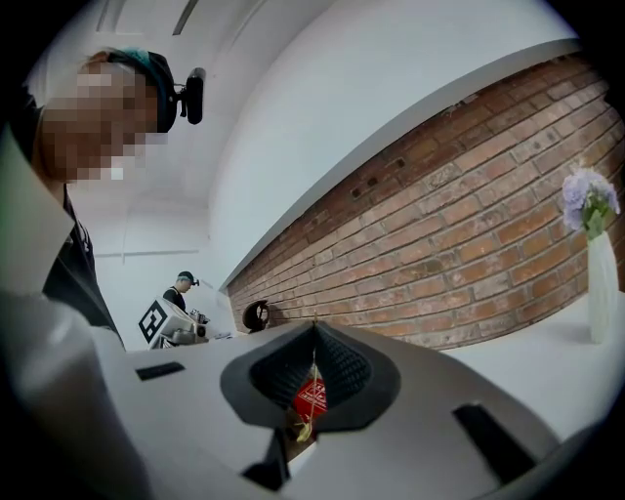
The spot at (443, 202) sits 343 mm from the camera.
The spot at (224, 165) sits 1597 mm from the camera.
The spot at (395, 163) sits 434 mm from the camera.
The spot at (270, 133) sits 744 mm from the camera.
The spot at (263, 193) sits 790 mm from the camera.
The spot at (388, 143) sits 395 mm from the camera.
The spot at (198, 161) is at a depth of 1652 mm.
